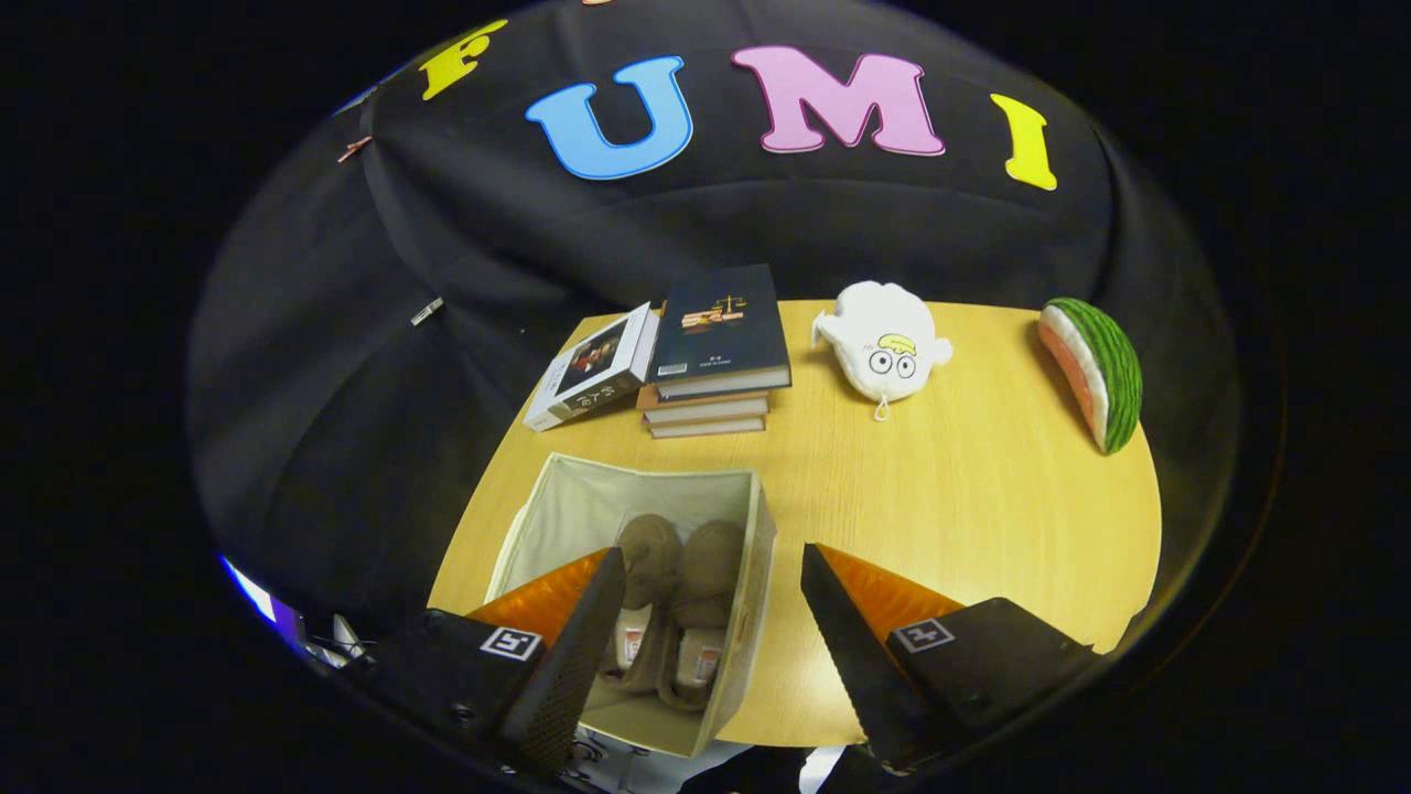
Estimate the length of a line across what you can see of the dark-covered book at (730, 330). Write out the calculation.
Real size ≈ 16.7 cm
Edge pixels: (657, 340), (781, 324)
Size in pixels = √((781 − 657)² + (340 − 324)²) = 125 px
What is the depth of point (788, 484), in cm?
42.5
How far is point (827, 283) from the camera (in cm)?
70.3
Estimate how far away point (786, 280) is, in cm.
71.6
